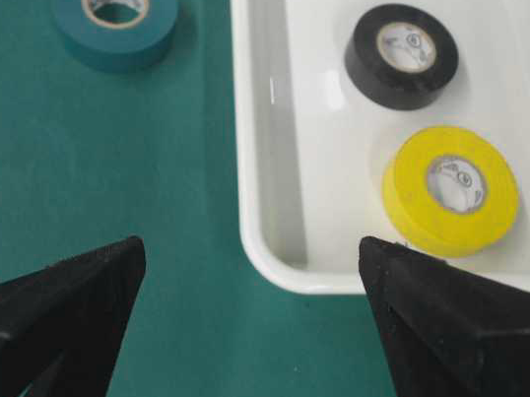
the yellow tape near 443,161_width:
0.071 meters.
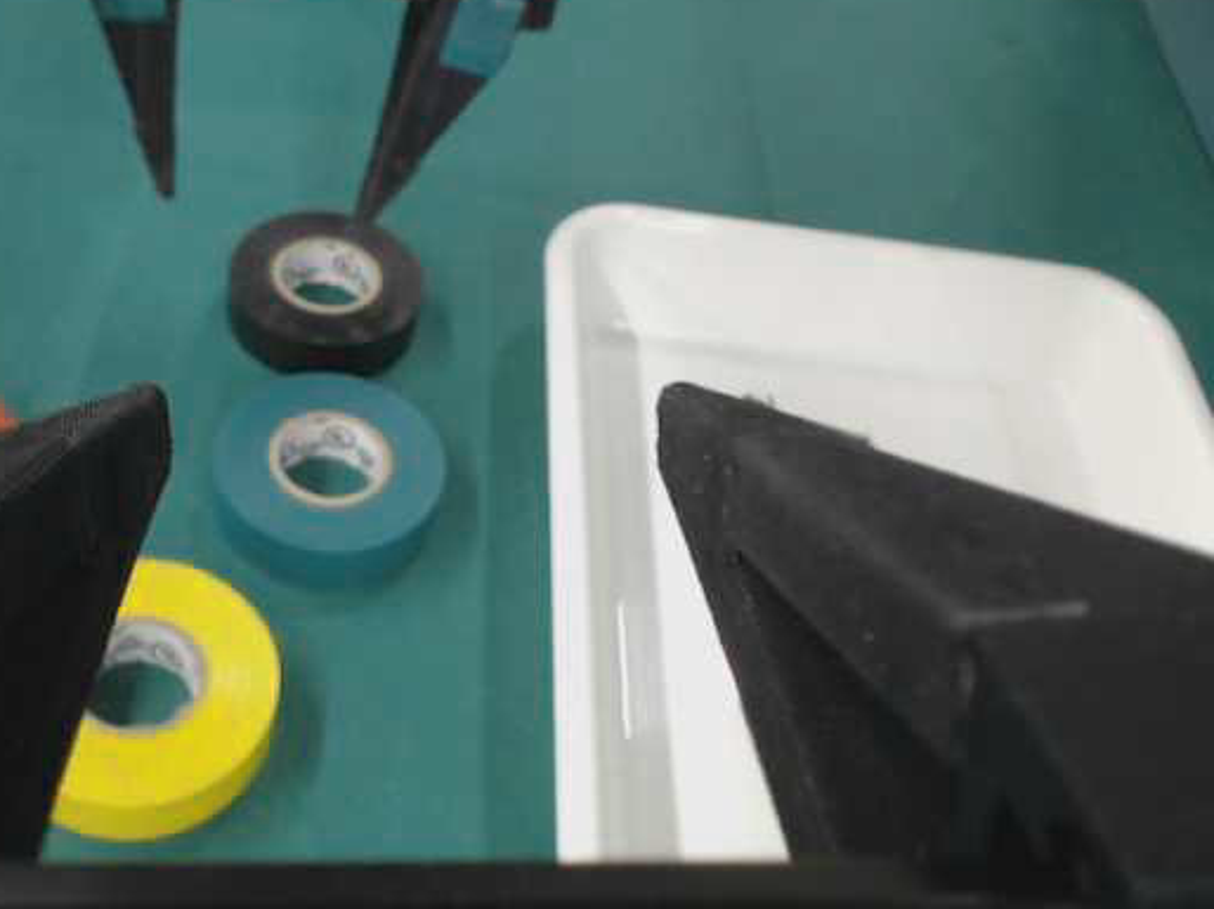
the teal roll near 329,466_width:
0.067 meters.
